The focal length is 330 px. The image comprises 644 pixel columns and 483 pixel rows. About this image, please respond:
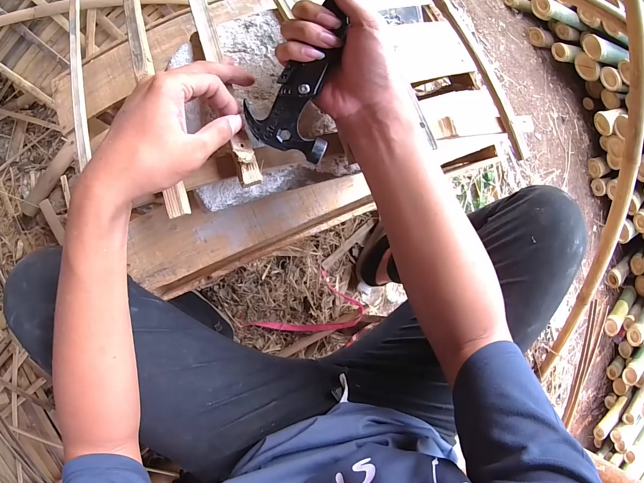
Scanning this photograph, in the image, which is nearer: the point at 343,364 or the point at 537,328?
the point at 537,328

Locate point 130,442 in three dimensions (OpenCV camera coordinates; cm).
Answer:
(-17.2, 18.4, 22.7)

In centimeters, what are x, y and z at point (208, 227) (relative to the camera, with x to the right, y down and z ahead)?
(-13.2, -1.8, 37.5)

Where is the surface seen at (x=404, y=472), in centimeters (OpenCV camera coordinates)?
(8.0, 18.8, 22.4)

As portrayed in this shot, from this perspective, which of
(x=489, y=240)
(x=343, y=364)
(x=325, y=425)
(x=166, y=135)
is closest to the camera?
(x=166, y=135)

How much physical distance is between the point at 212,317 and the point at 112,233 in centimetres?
44.7

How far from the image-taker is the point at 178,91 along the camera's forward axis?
196 millimetres

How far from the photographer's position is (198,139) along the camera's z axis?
211mm

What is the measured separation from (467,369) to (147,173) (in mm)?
306

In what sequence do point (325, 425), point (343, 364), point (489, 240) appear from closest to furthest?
point (325, 425), point (489, 240), point (343, 364)

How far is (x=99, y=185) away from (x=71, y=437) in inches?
8.53

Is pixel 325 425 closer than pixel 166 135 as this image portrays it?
No

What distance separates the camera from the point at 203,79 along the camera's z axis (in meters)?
0.213

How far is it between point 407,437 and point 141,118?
38.2cm

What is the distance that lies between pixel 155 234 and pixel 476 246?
1.144 ft

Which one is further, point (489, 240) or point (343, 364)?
point (343, 364)

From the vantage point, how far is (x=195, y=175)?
0.895ft

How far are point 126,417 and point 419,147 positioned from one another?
337 mm

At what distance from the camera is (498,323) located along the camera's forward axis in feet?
0.929

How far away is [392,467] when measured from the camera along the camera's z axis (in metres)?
0.234

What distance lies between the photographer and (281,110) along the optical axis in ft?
0.812

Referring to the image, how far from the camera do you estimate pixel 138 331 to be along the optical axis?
29.4 cm

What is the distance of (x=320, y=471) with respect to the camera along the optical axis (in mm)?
273
